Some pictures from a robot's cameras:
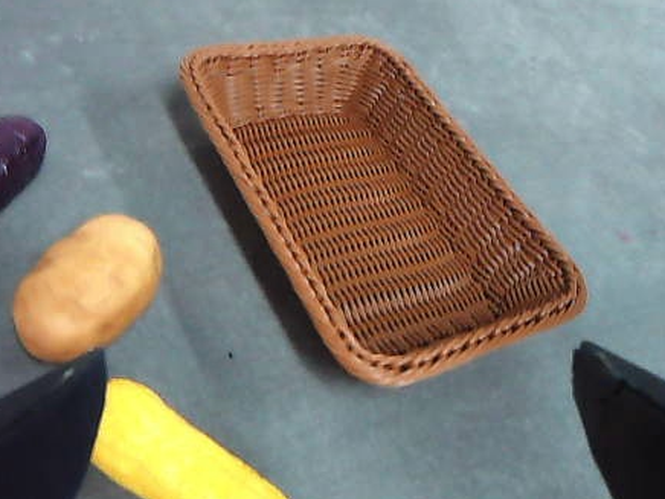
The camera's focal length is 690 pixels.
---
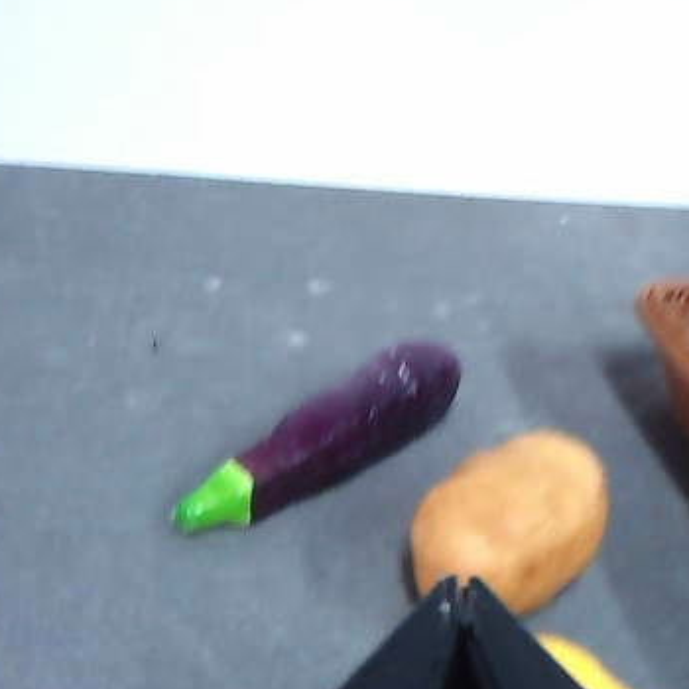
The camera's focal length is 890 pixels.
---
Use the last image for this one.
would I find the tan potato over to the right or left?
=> Right
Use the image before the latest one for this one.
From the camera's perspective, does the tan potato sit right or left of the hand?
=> Left
